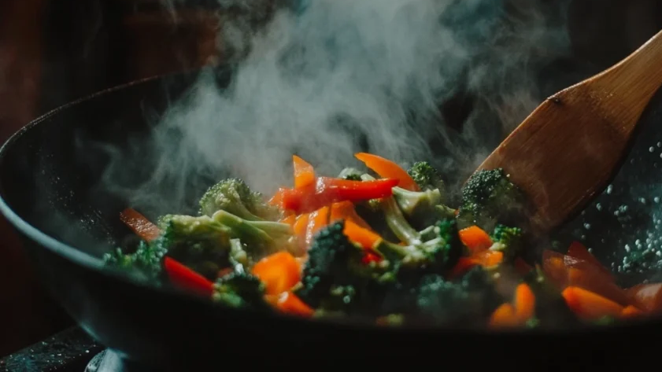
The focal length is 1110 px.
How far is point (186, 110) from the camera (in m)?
0.558
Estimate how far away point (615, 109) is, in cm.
50.8
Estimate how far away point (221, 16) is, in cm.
69.8
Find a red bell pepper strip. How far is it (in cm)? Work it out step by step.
Position in the image: (331, 193)
Edges: (270, 201), (397, 182)
Size in pixels = √((397 - 270)² + (201 - 182)²) = 128 px
Real size ≈ 6.0 cm
Distance from the camera = focal length · real size / size in pixels = 1110 · 6.0 / 128 = 52.0 cm
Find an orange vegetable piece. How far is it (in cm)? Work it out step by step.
Position in the image: (388, 170)
Edges: (358, 152), (419, 188)
Size in pixels = √((419 - 358)² + (188 - 152)²) = 71 px
Real size ≈ 3.5 cm
Distance from the camera = focal length · real size / size in pixels = 1110 · 3.5 / 71 = 54.7 cm
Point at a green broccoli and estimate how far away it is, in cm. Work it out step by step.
Position in the image: (339, 274)
Edges: (312, 242), (369, 307)
Size in pixels = √((369 - 312)² + (307 - 242)²) = 86 px
Real size ≈ 3.4 cm
Distance from the camera = focal length · real size / size in pixels = 1110 · 3.4 / 86 = 43.9 cm
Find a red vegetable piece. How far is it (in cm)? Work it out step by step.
Position in the image: (187, 278)
Edges: (164, 262), (212, 294)
Size in pixels = √((212 - 164)² + (294 - 262)²) = 58 px
Real size ≈ 2.3 cm
Distance from the camera = focal length · real size / size in pixels = 1110 · 2.3 / 58 = 44.0 cm
